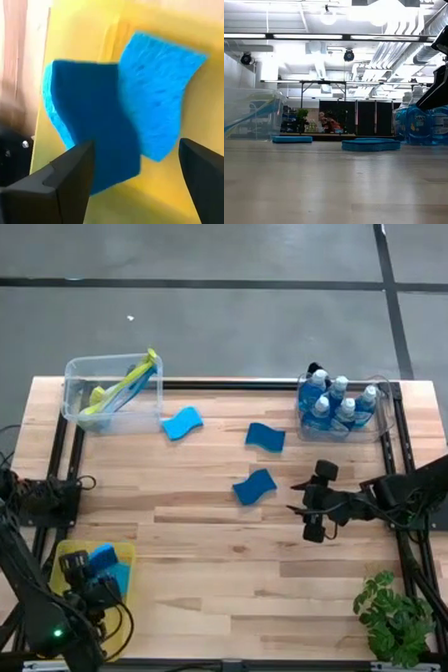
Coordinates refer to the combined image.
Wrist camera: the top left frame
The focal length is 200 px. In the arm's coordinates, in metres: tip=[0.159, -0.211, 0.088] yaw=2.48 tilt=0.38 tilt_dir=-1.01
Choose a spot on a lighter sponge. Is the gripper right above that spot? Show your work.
Lighter sponge: at (161, 93)
Spot straight below the gripper: (160, 123)
Error right in the picture ≈ 0.000 m
Error up in the picture ≈ 0.024 m
Picture right, in the arm's axes = (cos(yaw), sin(yaw)) = (cos(2.48), sin(2.48)) = (-0.789, 0.614)
Picture up, in the arm's axes = (-sin(yaw), cos(yaw)) = (-0.614, -0.789)
Move = error right × picture right + error up × picture up = 0.000 × (-0.789, 0.614) + 0.024 × (-0.614, -0.789) = (-0.015, -0.019) m
Goal = tip + move = (0.159, -0.211) + (-0.015, -0.019) = (0.144, -0.230) m
Distance to move = √((-0.015)² + (-0.019)²) = 0.024 m
Lined up (within 0.02 m)? 0.024 ≥ 0.02, so no
